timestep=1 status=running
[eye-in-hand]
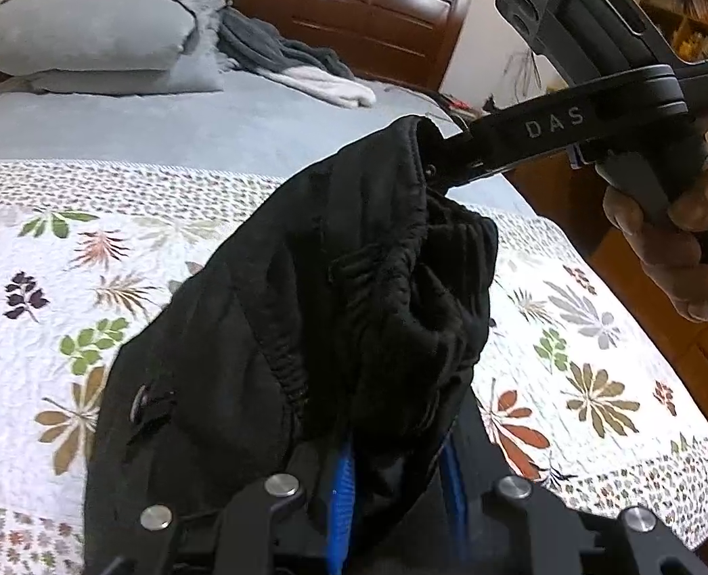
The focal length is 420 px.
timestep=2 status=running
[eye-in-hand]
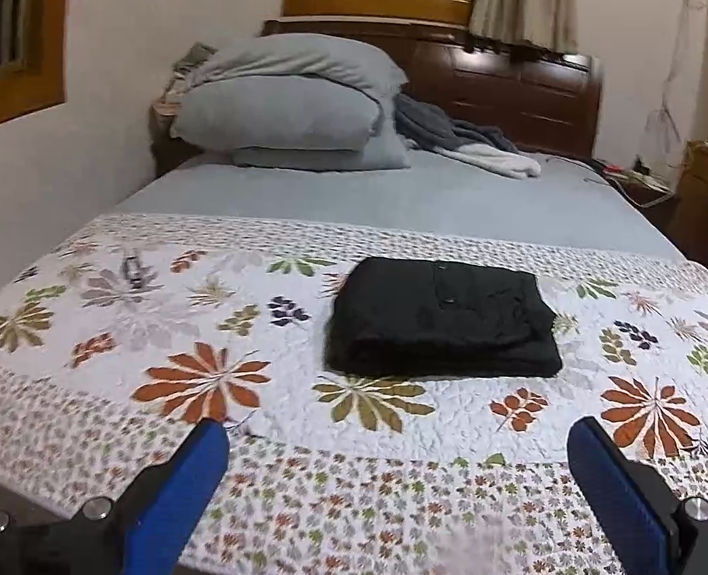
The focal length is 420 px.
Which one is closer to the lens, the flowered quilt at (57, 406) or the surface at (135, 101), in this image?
The flowered quilt at (57, 406) is closer to the camera.
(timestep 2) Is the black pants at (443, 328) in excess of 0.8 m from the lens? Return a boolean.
false
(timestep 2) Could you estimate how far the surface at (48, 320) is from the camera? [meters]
I'd say 0.569 m.
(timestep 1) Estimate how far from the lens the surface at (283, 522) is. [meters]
The surface at (283, 522) sits about 0.071 m away.
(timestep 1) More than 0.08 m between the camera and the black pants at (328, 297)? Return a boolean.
true
